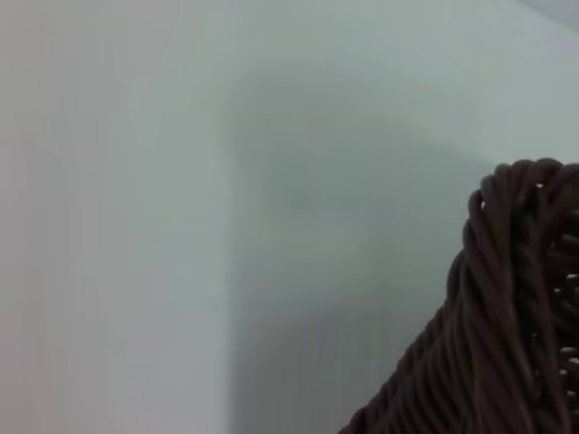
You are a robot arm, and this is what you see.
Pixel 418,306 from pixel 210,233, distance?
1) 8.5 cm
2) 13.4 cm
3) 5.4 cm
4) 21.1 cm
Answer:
1) 8.5 cm
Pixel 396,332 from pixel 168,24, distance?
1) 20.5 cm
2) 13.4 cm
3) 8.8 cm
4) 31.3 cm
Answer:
2) 13.4 cm
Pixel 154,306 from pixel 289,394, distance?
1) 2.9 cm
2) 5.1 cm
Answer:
2) 5.1 cm
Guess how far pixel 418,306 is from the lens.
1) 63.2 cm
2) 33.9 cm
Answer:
2) 33.9 cm
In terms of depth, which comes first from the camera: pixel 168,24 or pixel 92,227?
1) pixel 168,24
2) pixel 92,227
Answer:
2) pixel 92,227
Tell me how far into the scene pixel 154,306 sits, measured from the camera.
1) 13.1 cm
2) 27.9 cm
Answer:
2) 27.9 cm
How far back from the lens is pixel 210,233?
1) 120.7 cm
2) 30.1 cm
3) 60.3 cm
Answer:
2) 30.1 cm
